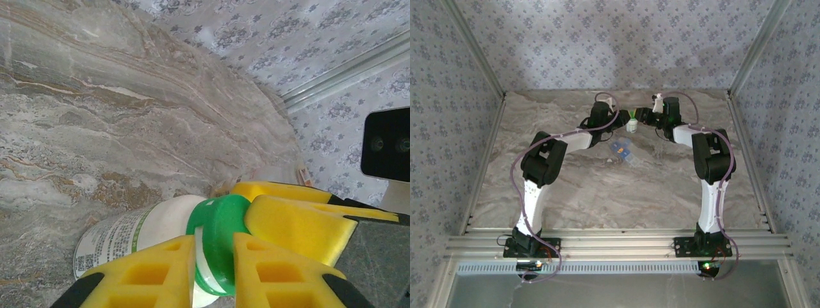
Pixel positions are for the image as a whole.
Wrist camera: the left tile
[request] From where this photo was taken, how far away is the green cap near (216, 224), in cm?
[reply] 9.4 centimeters
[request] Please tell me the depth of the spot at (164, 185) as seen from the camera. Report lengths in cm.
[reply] 22.5 centimeters
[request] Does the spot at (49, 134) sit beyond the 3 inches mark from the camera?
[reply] yep
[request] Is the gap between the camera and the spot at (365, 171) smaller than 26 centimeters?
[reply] yep
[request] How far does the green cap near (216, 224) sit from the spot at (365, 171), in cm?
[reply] 11.7 centimeters
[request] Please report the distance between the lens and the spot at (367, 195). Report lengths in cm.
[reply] 53.9 centimeters
